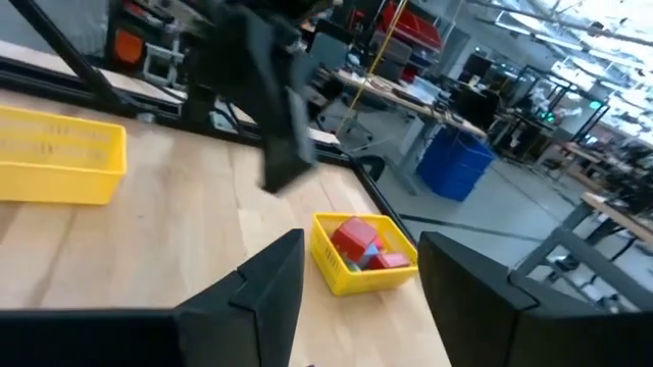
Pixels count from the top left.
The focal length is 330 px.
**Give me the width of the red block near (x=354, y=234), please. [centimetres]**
Around 4.3 centimetres across.

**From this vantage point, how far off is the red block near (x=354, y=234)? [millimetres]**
Close to 426 millimetres.

